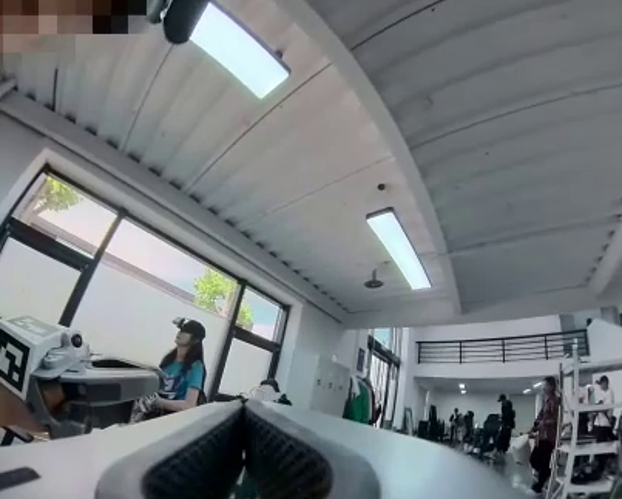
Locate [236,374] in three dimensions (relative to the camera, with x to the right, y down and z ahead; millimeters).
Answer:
(-868, 1557, 2534)

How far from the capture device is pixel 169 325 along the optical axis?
203.9 centimetres

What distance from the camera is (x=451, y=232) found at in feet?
7.165

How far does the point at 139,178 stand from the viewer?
1793 millimetres

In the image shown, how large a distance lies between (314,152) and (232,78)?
740 mm

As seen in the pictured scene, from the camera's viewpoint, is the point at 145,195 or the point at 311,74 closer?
the point at 311,74

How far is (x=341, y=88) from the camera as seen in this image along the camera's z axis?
1.317m

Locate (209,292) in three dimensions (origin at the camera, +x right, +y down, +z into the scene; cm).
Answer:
(-118.8, 49.8, 253.2)

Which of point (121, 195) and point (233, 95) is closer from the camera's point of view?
point (233, 95)

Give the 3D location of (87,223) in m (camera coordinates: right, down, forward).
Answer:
(-2.073, -0.343, 1.588)

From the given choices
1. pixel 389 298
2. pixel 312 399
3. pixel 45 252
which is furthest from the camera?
pixel 389 298

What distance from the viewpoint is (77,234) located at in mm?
1495

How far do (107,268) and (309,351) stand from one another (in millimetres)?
2827

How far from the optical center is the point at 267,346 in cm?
300.1

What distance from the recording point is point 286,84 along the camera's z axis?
1.307 m

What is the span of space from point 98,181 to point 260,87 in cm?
176.1

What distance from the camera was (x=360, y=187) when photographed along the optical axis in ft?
6.350

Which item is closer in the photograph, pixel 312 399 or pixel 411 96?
pixel 411 96

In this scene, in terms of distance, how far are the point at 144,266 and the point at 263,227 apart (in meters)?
1.341

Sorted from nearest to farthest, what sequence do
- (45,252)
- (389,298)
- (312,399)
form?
1. (45,252)
2. (312,399)
3. (389,298)

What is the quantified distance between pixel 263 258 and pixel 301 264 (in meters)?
0.538

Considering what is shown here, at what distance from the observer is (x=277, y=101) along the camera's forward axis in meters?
1.399

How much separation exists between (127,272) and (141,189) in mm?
841
